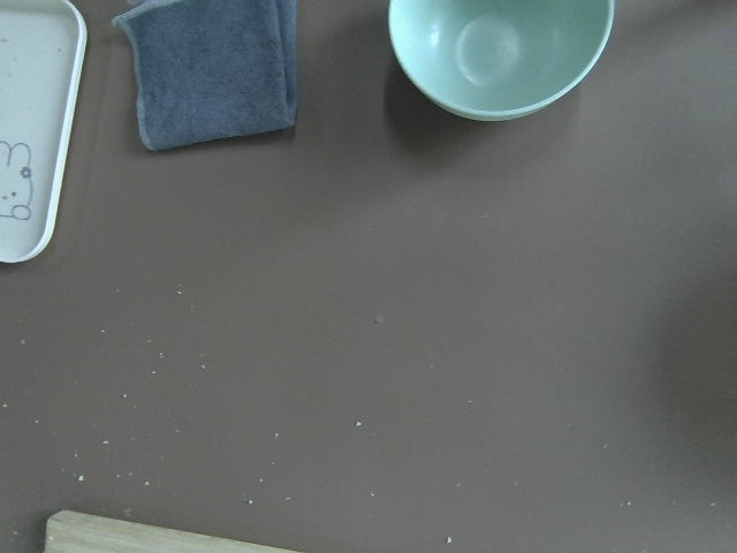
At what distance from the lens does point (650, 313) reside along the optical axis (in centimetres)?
35.6

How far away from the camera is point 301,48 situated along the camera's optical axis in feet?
1.337

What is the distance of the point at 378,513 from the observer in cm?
37.9

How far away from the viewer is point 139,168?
42.6 centimetres

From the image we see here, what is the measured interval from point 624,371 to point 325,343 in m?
0.207

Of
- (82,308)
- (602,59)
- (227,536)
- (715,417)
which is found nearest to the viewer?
(715,417)

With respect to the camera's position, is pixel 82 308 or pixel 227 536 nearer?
pixel 227 536

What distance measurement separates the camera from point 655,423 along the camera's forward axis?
13.85 inches

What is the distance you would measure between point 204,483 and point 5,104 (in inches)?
14.10

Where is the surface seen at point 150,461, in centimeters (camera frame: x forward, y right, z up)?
(41.1, -17.0, -14.4)

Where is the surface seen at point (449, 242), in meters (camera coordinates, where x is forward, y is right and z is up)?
(0.381, 0.057, 0.023)

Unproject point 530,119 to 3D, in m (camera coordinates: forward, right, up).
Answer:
(0.375, 0.113, 0.110)

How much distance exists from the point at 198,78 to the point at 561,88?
0.872ft

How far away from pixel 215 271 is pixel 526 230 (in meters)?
0.233

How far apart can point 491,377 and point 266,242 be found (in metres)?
0.192

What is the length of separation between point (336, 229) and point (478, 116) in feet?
0.427

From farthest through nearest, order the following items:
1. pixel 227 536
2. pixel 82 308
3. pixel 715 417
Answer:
1. pixel 82 308
2. pixel 227 536
3. pixel 715 417

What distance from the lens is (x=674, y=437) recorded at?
350 mm

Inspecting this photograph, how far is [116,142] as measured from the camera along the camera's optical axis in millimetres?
431

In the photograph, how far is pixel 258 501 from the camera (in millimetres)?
395

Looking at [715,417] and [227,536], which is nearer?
[715,417]

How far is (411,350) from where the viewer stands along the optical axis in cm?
38.1
